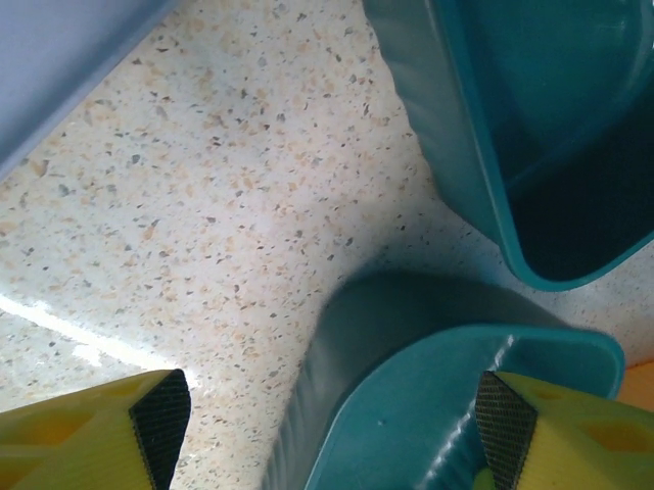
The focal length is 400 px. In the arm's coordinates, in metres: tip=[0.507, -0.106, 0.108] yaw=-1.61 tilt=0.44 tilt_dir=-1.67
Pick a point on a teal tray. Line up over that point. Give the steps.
Teal tray: at (380, 419)
Going straight down, the gripper lands at: (240, 230)
Error right in the picture ≈ 0.074 m
Error up in the picture ≈ -0.151 m
Picture right, in the arm's axes = (cos(yaw), sin(yaw)) = (cos(-1.61), sin(-1.61)) = (-0.039, -0.999)
Picture up, in the arm's axes = (-sin(yaw), cos(yaw)) = (0.999, -0.039)
Move = error right × picture right + error up × picture up = 0.074 × (-0.039, -0.999) + (-0.151) × (0.999, -0.039) = (-0.154, -0.068) m
New position = tip + move = (0.507, -0.106) + (-0.154, -0.068) = (0.353, -0.174) m
Distance to move = √((-0.154)² + (-0.068)²) = 0.168 m
Lined up before the move (within 0.02 m)? 0.168 ≥ 0.02, so no
